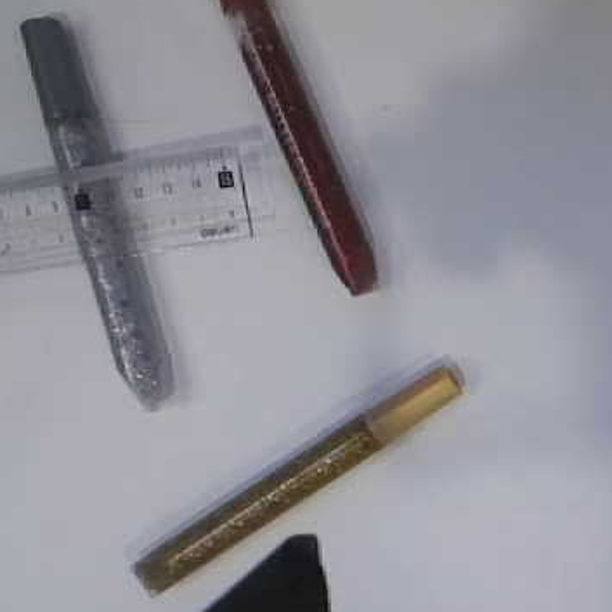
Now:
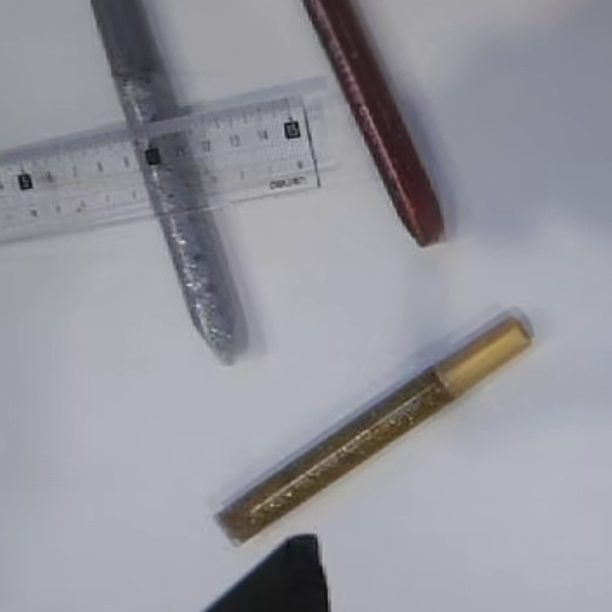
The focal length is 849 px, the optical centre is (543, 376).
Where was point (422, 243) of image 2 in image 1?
[354, 292]
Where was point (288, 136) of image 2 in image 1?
[222, 185]
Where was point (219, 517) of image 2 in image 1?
[136, 567]
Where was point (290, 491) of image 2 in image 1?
[211, 541]
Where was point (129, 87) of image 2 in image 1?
[60, 132]
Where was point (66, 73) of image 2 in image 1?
out of view
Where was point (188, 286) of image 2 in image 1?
[113, 332]
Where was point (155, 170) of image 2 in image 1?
[84, 215]
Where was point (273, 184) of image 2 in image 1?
[204, 232]
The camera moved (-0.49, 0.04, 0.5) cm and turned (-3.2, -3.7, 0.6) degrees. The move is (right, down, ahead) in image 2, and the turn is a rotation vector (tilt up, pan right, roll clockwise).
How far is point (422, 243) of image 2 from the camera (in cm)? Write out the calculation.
Same point in image 1: (354, 292)
Lens distortion: small
With the camera's turn undone = (354, 292) rotated by (3.2, 3.7, -0.6) degrees = (409, 247)
Disparity in x = 409 - 422 = -13 px
Pixels from centre = 409 - 543 = -134 px
Depth = (focal length * move right - pixels from centre * move ahead) / disparity = (849 * (-0.49) - (-134) * 0.5) / (-13) = (-416.01 - (-67)) / (-13) = -349.01 / (-13) = 26.8 cm
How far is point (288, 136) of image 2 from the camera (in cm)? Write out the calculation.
Same point in image 1: (222, 185)
Lens distortion: small
With the camera's turn undone = (222, 185) rotated by (3.2, 3.7, -0.6) degrees = (277, 142)
Disparity in x = 277 - 288 = -11 px
Pixels from centre = 277 - 543 = -266 px
Depth = (focal length * move right - pixels from centre * move ahead) / disparity = (849 * (-0.49) - (-266) * 0.5) / (-11) = (-416.01 - (-133)) / (-11) = -283.01 / (-11) = 25.7 cm
